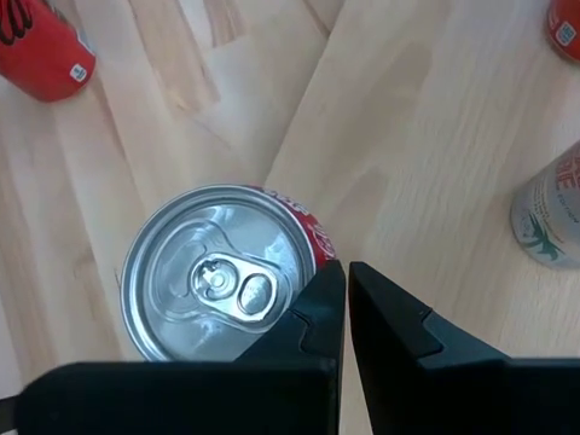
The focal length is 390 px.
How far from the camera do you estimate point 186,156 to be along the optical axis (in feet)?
1.018

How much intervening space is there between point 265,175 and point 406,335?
24.0cm

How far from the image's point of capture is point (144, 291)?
0.121 m

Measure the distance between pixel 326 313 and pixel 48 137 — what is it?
1.122 feet

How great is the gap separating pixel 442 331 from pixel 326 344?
0.020 m

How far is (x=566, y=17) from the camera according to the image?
0.218 m

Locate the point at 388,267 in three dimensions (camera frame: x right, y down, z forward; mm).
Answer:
(56, 29, 221)

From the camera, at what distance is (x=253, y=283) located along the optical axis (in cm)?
11.6

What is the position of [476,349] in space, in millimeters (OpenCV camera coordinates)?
(29, 21, 59)

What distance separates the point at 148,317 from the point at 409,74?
21.5 cm

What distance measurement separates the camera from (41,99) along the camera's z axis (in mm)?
333

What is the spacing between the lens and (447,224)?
0.728 feet

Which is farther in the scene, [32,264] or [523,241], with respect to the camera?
[32,264]

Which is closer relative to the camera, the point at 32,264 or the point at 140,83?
the point at 32,264

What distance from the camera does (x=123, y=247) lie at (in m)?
0.299

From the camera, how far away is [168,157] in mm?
312

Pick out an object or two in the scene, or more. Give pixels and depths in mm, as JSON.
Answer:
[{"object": "light-wood shelf", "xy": [439, 133], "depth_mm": 236}, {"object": "red cola can", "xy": [221, 284], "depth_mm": 117}]

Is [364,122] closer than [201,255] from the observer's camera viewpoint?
No
